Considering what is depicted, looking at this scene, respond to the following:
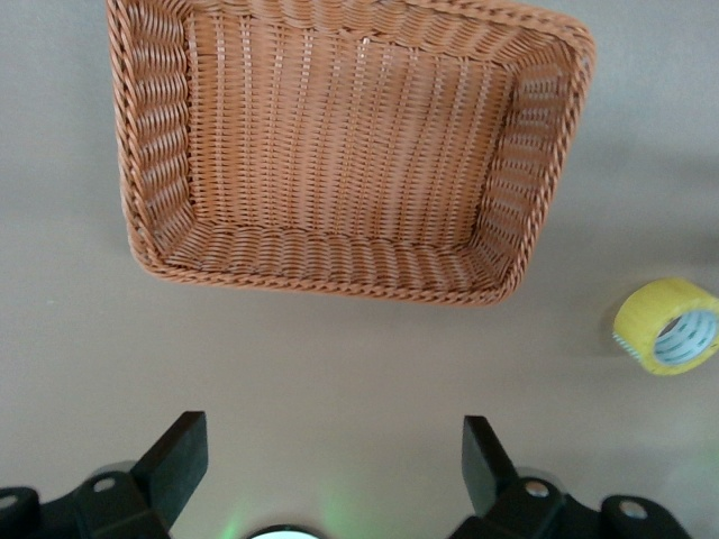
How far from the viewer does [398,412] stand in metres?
0.554

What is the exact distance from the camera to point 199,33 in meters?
0.330

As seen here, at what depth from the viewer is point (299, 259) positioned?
1.294 ft

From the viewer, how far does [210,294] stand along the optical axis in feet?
1.454

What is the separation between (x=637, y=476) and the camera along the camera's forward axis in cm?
69.0

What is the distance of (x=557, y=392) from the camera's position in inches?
22.74

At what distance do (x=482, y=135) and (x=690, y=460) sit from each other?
2.177 ft

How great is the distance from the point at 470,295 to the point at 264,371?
24.7cm

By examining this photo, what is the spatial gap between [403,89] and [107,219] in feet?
0.949

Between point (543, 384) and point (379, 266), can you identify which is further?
point (543, 384)

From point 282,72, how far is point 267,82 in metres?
0.014

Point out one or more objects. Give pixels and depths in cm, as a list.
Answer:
- tape (669,326): 53.2 cm

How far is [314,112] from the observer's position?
14.56 inches

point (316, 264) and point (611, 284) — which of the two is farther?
point (611, 284)

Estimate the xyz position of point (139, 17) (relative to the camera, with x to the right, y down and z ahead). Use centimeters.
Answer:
(-14.9, -17.2, 28.9)

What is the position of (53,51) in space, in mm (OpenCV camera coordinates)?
(-236, -170, 330)

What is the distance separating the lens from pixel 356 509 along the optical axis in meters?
0.633

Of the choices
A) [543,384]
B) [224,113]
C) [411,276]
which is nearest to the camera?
[224,113]
